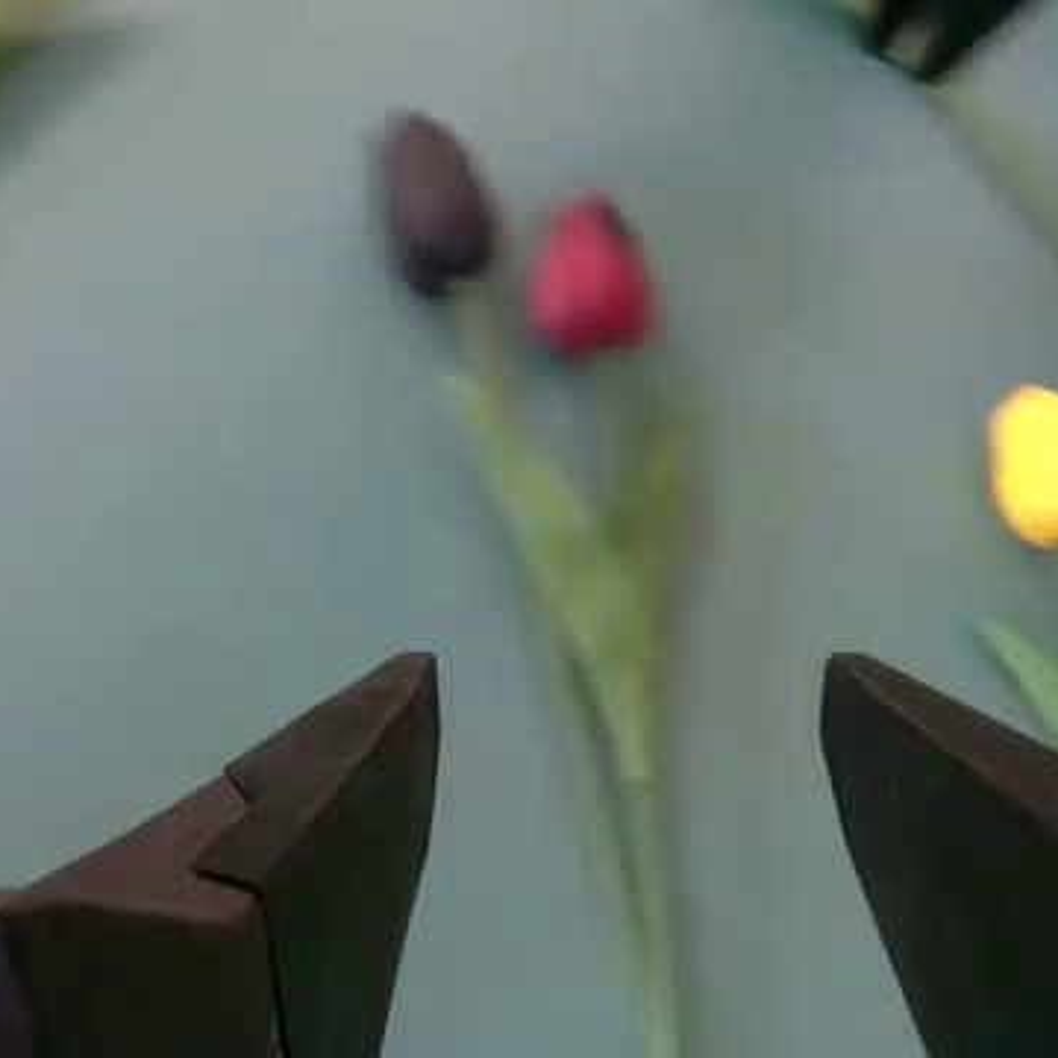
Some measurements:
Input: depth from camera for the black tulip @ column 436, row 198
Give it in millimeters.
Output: 245 mm
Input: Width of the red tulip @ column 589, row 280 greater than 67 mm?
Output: No
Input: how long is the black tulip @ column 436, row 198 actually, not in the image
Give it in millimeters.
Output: 50 mm
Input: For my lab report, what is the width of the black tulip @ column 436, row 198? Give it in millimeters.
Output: 28 mm
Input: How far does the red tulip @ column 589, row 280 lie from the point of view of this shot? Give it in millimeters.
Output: 247 mm
